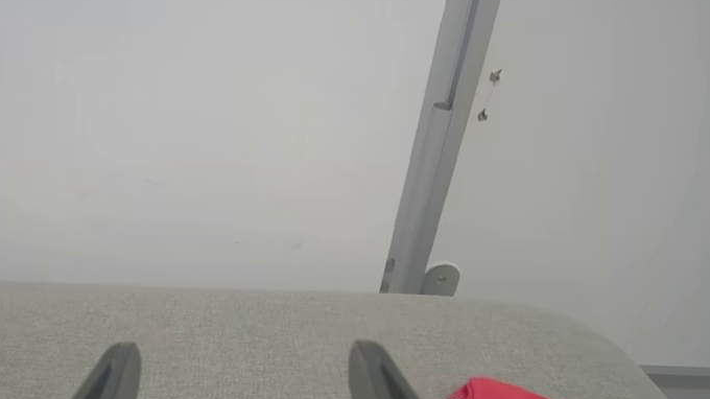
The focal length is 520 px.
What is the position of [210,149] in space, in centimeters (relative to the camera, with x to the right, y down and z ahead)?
(-14.7, -5.3, 52.1)

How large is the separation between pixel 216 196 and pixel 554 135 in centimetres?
39.4

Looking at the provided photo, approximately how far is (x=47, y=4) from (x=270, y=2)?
20.1 cm

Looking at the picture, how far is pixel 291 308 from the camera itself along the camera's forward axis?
393mm

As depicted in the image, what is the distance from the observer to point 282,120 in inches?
20.78

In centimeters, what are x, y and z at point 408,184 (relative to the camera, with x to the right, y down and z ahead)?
(5.7, -1.5, 60.2)

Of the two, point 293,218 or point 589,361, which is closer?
point 589,361

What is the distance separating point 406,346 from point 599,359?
15.0 centimetres

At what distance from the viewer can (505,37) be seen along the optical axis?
600mm

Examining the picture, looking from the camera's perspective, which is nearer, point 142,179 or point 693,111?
point 142,179

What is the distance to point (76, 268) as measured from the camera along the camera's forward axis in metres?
0.535

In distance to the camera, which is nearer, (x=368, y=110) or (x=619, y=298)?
(x=368, y=110)

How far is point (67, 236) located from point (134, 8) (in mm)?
251

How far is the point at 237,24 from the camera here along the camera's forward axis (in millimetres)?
483

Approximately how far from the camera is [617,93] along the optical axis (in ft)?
2.161

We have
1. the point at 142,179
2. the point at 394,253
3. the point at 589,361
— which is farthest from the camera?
the point at 394,253

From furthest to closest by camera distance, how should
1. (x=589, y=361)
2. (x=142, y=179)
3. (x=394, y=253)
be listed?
(x=394, y=253), (x=142, y=179), (x=589, y=361)

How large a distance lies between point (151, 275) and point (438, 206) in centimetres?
35.3

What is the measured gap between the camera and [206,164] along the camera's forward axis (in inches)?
20.69

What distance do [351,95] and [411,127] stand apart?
7.4 cm

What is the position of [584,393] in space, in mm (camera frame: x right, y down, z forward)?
(152, 131, 370)

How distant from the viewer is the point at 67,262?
1.737 feet

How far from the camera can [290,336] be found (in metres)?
0.357
